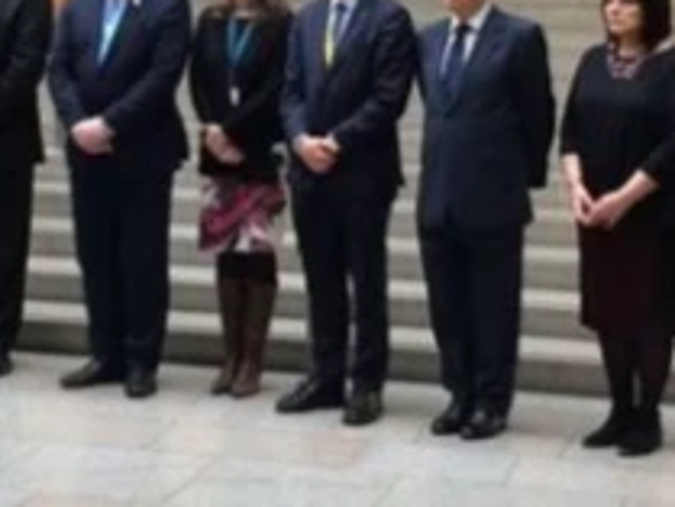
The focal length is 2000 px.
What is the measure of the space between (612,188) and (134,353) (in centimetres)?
177

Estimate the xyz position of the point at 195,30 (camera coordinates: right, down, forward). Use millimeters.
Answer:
(-482, -757, 6739)

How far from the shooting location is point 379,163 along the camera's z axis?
6.42 m

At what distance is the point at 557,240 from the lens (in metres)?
8.00

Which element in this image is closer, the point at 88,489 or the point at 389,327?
the point at 88,489

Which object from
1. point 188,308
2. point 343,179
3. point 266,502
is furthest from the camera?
point 188,308

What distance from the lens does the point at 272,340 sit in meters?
7.26

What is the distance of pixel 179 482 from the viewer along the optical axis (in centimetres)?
559

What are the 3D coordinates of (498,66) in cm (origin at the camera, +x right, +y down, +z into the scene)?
(50, -58, 618)

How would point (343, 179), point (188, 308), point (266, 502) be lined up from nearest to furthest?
point (266, 502) < point (343, 179) < point (188, 308)

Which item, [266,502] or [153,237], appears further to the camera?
[153,237]

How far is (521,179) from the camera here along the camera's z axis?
6.20 m

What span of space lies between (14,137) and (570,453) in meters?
2.22

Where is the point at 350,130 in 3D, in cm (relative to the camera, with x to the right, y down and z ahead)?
(4, -39, 631)

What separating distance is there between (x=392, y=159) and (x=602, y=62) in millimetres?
762

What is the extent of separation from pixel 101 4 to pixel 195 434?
1.58m

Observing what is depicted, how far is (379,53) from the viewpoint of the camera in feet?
20.9

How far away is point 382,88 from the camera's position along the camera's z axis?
20.8 ft

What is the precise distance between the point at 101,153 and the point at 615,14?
1803 mm

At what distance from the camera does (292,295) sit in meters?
7.59

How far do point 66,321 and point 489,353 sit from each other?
1918 mm

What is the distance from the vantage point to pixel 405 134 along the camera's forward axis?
30.0ft

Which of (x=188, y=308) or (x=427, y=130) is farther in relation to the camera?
(x=188, y=308)
